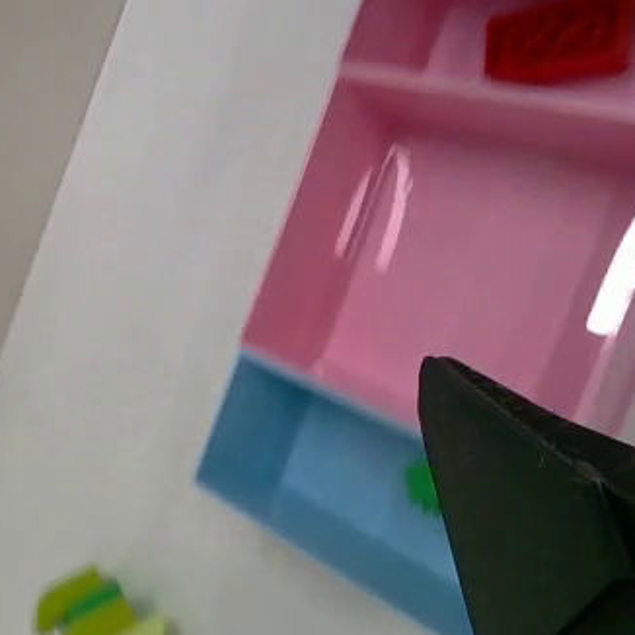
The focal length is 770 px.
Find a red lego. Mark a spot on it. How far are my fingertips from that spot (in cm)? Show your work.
Where the fingertips would meet: pixel (185, 374), depth ≈ 14.9 cm
Red lego: pixel (554, 41), depth ≈ 36.8 cm
Forward = object depth − fingertip depth = 36.8 − 14.9 = 21.9 cm
Right of the fingertips ≈ 17.0 cm
Down from the fingertips ≈ -13.7 cm
Total distance = √(forward² + right² + down²) = √(21.9² + 17.0² + (-13.7)²) = 30.9 cm
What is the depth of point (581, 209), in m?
0.363
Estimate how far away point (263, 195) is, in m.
0.488
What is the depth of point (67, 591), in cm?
46.9
